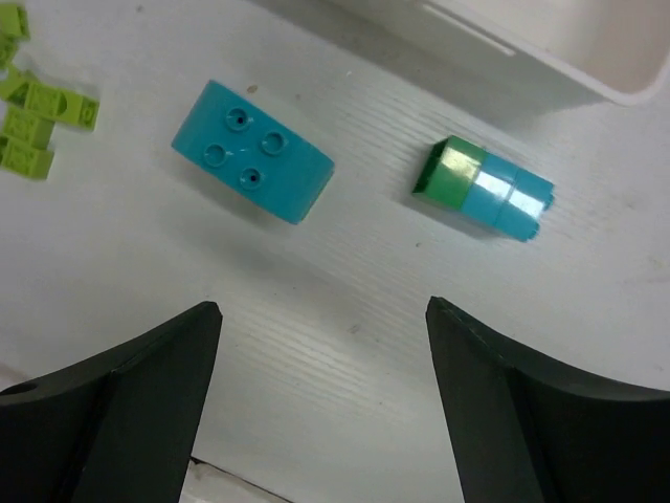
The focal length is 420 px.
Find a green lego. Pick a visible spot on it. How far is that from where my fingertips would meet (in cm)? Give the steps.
Where the fingertips would meet: pixel (322, 308), depth ≈ 14.9 cm
Green lego: pixel (450, 172), depth ≈ 19.9 cm
Forward = object depth - fingertip depth = 19.9 - 14.9 = 5.0 cm
Right of the fingertips ≈ 6.0 cm
Down from the fingertips ≈ -5.9 cm
Straight-line distance = sqrt(forward^2 + right^2 + down^2) = sqrt(5.0^2 + 6.0^2 + (-5.9)^2) = 9.8 cm
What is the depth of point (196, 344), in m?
0.126
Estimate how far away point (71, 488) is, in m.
0.069
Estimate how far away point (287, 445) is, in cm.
24.8
